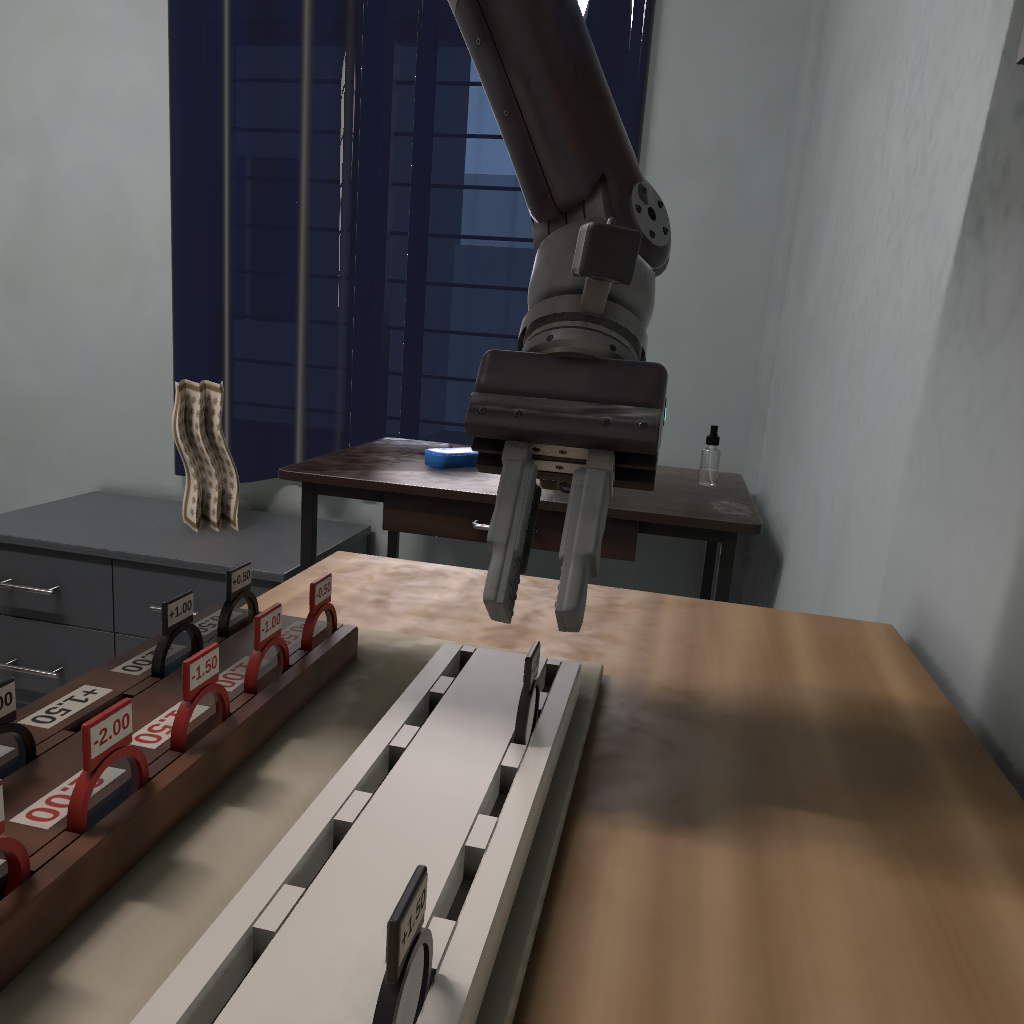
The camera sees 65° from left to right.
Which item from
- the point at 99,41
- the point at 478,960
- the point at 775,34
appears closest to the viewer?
the point at 478,960

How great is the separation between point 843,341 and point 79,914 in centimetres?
109.0

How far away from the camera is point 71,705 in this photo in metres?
0.375

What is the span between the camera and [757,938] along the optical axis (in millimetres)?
300

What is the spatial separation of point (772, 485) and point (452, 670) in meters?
1.363

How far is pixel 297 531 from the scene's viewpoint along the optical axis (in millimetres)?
2089

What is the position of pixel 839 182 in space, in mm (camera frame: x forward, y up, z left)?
(1295, 528, -525)

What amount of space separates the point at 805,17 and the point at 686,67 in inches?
10.49

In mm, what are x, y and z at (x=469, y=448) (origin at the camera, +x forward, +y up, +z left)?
(1755, 138, 92)

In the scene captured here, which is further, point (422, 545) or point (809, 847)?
point (422, 545)

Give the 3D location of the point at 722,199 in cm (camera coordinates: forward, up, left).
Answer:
(188.4, 72.9, -49.1)

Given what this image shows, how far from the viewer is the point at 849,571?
35.88 inches

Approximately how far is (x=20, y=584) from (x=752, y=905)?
6.611ft

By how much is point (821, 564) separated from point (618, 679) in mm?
651

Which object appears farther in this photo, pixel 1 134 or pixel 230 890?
pixel 1 134

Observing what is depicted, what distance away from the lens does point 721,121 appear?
72.94 inches

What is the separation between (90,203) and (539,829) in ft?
7.927

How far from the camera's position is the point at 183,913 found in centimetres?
28.0

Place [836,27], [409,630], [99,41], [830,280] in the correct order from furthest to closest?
1. [99,41]
2. [836,27]
3. [830,280]
4. [409,630]

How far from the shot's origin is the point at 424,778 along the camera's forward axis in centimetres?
34.1

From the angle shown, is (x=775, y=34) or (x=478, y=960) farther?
(x=775, y=34)

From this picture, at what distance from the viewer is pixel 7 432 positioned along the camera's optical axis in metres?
2.415

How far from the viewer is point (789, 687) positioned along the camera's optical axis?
53.1 cm
